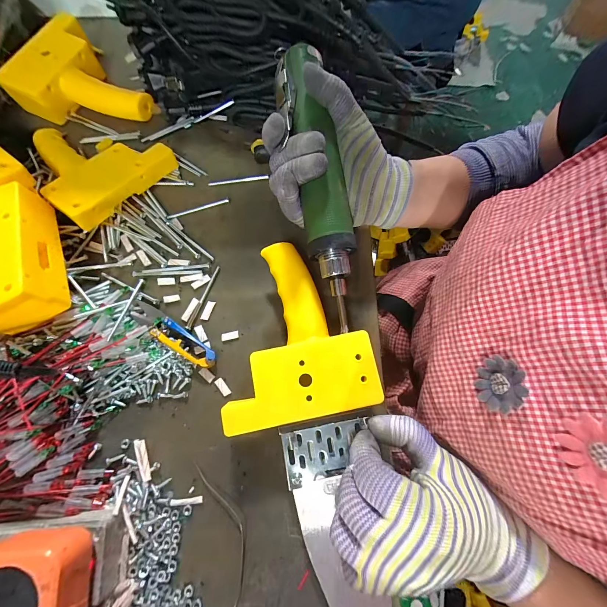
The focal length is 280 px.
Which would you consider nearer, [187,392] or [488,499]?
[488,499]

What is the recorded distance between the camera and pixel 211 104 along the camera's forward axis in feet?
1.131

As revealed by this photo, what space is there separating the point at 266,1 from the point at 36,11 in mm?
347

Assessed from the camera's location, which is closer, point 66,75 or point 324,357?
point 324,357

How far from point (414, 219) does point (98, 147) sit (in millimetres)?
378

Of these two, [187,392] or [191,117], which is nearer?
[187,392]

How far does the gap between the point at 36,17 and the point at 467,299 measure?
65.0 centimetres

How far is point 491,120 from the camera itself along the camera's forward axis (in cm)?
147.6

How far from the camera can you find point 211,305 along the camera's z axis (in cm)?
28.6

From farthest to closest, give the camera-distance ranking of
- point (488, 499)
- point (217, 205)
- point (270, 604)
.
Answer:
point (217, 205), point (270, 604), point (488, 499)

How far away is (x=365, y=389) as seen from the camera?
22.3 cm

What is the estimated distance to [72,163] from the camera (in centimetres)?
29.9

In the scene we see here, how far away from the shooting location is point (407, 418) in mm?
214

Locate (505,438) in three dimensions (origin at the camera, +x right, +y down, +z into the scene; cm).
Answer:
(13.2, 8.8, 18.3)

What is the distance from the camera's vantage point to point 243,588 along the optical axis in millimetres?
218

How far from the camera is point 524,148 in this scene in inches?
11.45

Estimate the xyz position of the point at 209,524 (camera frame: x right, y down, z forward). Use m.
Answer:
(-0.077, 0.181, 0.231)

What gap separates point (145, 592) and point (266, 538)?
3.69 inches

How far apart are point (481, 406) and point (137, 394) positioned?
11.26 inches

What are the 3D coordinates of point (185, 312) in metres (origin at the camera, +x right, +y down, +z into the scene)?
(-0.119, 0.009, 0.283)

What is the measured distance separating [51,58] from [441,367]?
536 millimetres

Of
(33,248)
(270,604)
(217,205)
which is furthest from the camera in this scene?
(217,205)

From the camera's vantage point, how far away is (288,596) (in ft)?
0.710
